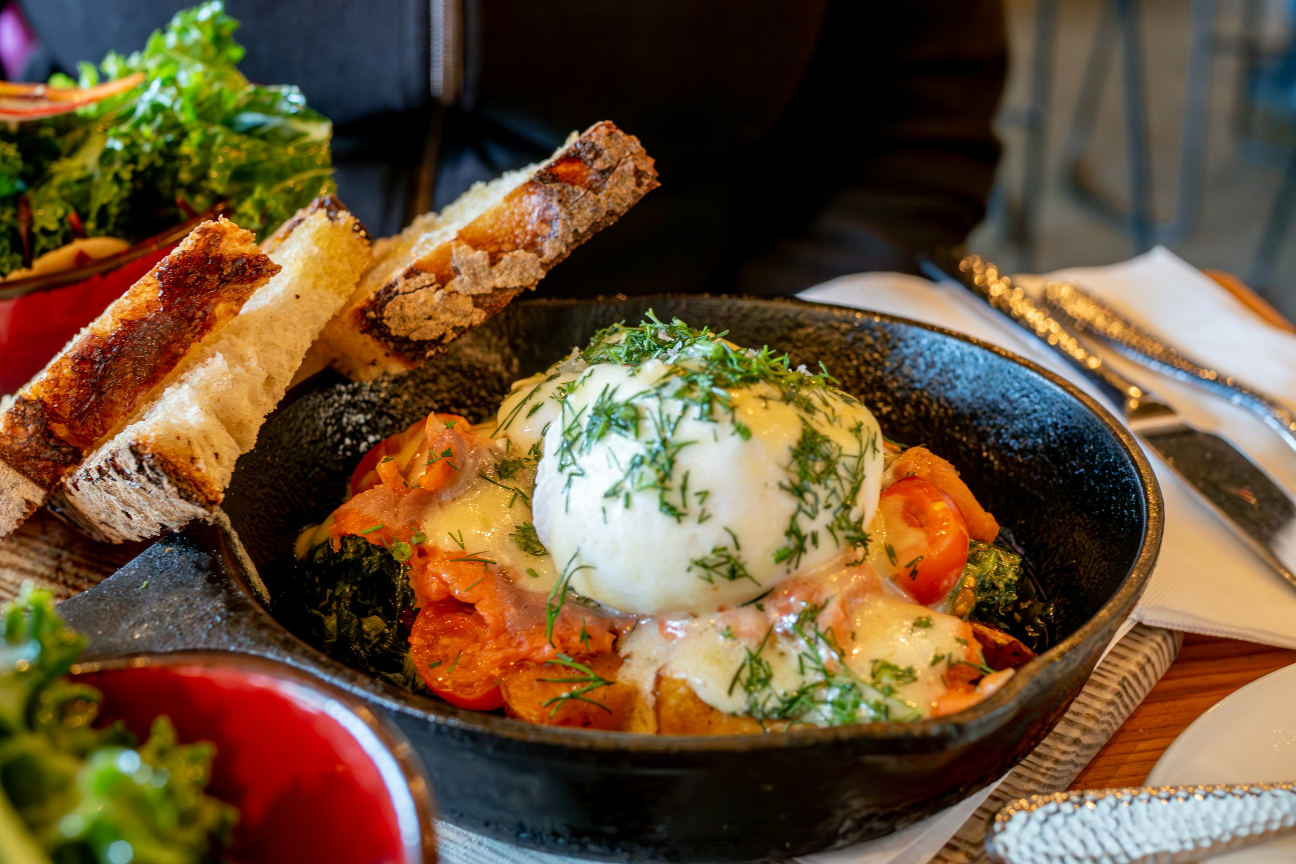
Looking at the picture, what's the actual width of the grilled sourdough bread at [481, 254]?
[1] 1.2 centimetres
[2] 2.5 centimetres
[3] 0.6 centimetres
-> 2
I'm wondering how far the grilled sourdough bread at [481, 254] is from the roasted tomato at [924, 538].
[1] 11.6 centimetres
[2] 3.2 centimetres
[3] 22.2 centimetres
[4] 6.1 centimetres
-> 1
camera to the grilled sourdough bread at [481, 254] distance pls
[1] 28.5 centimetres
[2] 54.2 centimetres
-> 1
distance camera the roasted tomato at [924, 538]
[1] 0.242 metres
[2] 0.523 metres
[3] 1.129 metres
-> 1
